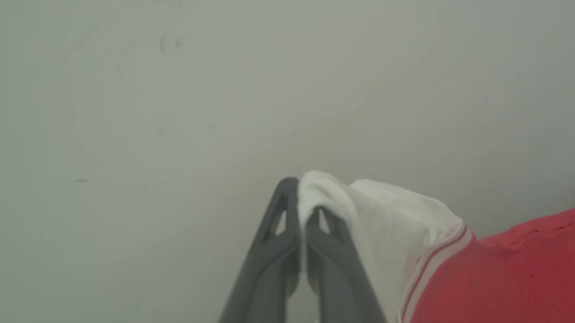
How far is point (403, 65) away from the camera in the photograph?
0.364 m

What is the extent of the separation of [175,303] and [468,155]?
40.1cm

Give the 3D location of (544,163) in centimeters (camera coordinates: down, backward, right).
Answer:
(0.3, -46.5, 35.7)

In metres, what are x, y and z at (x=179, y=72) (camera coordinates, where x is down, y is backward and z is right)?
(-0.080, -0.327, -0.096)

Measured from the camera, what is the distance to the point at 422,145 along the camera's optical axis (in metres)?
0.409

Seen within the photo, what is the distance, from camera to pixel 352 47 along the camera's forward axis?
346 mm

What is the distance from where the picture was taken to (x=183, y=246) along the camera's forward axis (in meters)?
0.404

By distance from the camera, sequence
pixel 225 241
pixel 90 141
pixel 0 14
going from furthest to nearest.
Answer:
pixel 225 241
pixel 90 141
pixel 0 14

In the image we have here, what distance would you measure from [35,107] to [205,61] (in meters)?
0.149

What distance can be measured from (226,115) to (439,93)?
233 mm

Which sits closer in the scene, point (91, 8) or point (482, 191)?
point (91, 8)

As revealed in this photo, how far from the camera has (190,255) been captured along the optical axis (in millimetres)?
411

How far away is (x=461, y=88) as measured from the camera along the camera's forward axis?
0.389 meters

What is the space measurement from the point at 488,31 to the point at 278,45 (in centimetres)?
23.0

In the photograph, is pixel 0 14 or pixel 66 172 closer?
pixel 0 14

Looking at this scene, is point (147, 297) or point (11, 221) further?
point (147, 297)

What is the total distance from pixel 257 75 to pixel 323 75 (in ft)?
0.211

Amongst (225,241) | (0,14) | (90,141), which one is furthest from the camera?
(225,241)

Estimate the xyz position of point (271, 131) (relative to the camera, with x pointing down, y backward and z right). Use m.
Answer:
(-0.032, -0.366, -0.016)

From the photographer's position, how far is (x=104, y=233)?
0.381 metres

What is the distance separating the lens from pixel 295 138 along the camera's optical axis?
0.374 metres

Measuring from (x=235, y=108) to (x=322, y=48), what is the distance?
0.102 meters

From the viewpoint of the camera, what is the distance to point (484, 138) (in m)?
0.424
